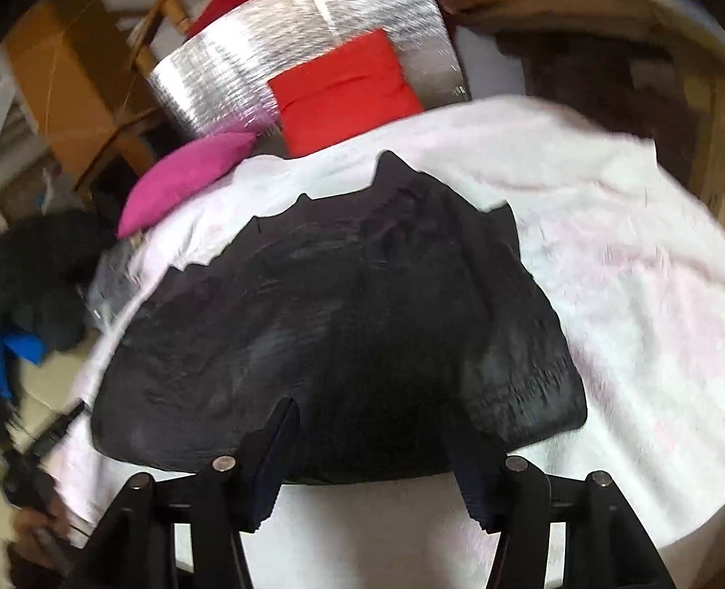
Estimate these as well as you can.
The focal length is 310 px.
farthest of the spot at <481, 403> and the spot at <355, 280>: spot at <355, 280>
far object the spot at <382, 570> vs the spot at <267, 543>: spot at <267, 543>
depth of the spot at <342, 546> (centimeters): 14.5
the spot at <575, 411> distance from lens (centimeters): 12.0
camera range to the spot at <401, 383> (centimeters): 15.0
